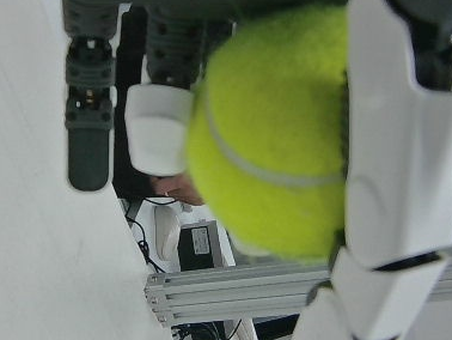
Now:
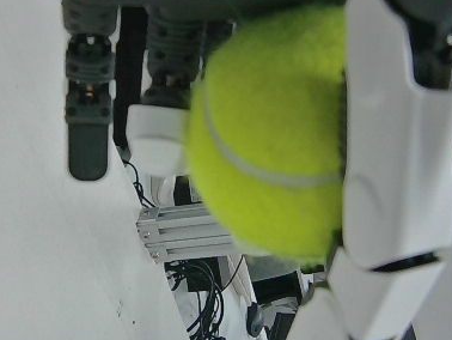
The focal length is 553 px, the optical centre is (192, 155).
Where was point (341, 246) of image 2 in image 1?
on the gripper
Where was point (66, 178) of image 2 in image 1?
[80, 255]
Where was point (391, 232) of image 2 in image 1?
on the gripper
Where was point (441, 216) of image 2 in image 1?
on the gripper
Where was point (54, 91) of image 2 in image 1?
hidden
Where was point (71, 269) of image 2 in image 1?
out of view
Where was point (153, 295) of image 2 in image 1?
out of view
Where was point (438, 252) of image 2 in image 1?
on the gripper
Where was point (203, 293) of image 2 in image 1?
out of view
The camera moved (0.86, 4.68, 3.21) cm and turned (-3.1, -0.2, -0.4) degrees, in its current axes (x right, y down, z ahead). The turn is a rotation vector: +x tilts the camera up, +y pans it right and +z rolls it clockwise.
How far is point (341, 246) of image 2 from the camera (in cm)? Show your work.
In image 1: it moves with the camera, so can't triangulate
Estimated depth ≈ 10.1 cm
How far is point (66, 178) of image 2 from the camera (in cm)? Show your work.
In image 1: (80, 255)
Lens distortion: small
Corrected for the turn = (80, 255) rotated by (3.1, 0.2, 0.4) degrees = (82, 224)
Disparity in y = 224 - 178 = 46 px
Pixels from centre = 224 - 155 = 69 px
Depth = (focal length * move down - pixels from centre * move ahead) / disparity = (553 * 4.68 - 69 * 3.21) / 46 = (2588.04 - 221.49) / 46 = 2366.55 / 46 = 51.4 cm
